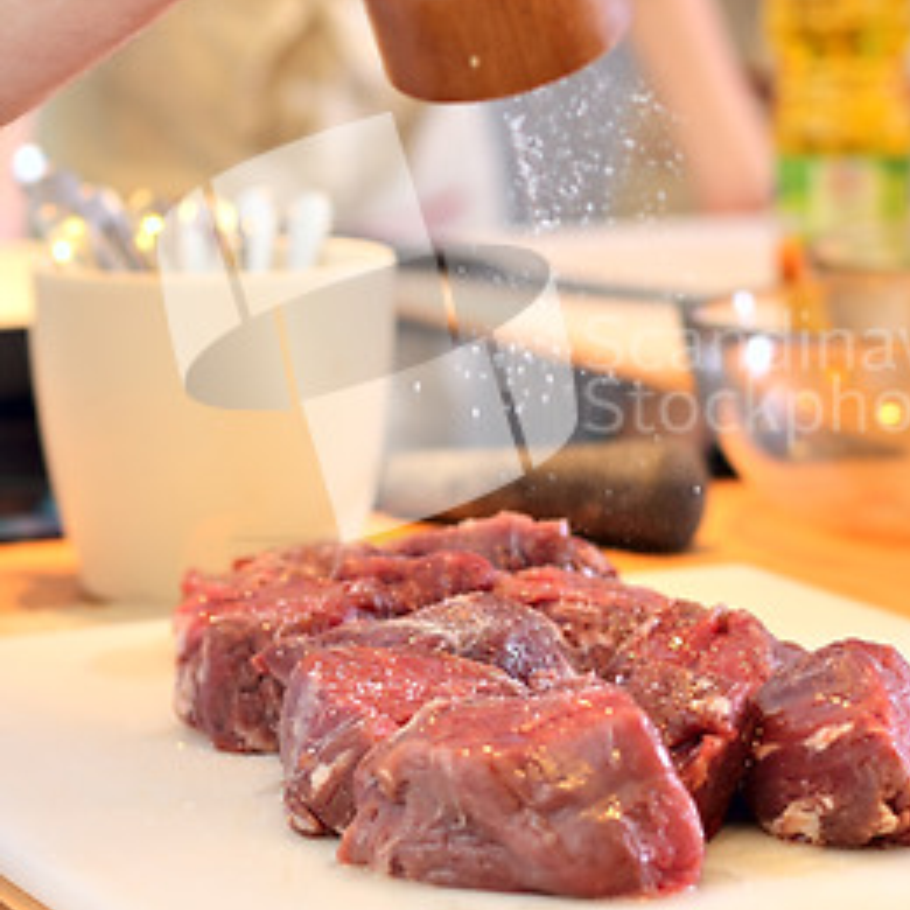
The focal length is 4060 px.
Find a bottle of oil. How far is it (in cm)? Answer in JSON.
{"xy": [845, 61], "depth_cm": 245.0}
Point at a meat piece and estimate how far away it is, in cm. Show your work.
Location: (530, 799)
Edge pixels: (358, 792), (694, 806)
Span in the image = sqrt((694 - 358)^2 + (806 - 792)^2) = 336 px
Actual span ≈ 8.9 cm
Depth = focal length * actual span / span in the image = 4060 * 8.9 / 336 = 107.5 cm
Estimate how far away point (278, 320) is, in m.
1.432
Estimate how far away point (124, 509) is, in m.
1.452
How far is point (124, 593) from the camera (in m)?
1.459
